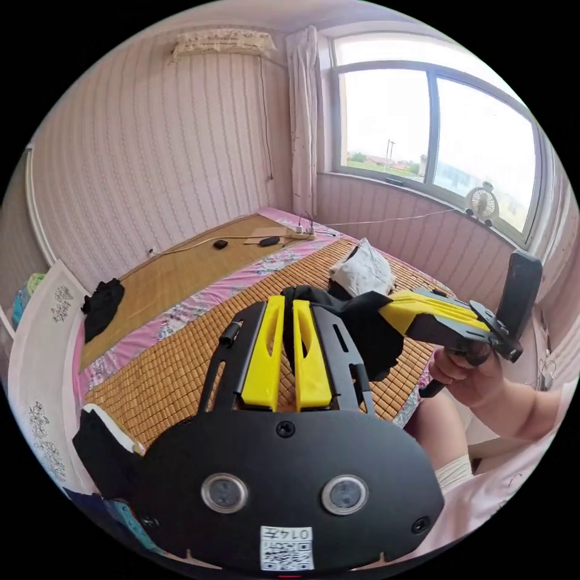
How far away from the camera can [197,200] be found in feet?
3.794

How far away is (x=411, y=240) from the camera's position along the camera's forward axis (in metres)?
1.074

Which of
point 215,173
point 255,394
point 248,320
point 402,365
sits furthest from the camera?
point 215,173

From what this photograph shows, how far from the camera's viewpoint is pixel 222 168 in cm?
112.0

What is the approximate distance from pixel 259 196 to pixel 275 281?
1156 mm

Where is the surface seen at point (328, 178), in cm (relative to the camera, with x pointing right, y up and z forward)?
(34.8, 107.7, 133.0)

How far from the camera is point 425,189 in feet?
2.912

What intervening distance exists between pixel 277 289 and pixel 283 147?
1496 mm

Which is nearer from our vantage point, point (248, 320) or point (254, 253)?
point (248, 320)

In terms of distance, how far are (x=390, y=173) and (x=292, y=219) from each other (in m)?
0.912

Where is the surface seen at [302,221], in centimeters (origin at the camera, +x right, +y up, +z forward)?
(9.0, 56.5, 122.6)

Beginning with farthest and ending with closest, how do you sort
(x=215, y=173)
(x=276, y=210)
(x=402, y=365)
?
(x=276, y=210) > (x=215, y=173) > (x=402, y=365)

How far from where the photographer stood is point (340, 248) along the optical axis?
3.137 ft

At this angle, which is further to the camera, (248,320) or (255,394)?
(248,320)

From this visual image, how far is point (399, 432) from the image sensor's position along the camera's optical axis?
4.1cm

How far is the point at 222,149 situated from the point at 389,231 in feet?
5.003

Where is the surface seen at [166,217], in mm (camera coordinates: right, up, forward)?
(-1001, 624, 1062)

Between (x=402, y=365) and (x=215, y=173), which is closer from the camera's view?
(x=402, y=365)

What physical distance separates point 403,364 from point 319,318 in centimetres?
55.1

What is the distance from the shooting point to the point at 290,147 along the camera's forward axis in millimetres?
1305

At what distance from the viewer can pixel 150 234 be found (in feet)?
3.391

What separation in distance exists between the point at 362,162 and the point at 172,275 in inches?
68.54

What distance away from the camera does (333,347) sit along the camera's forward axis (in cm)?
8.2
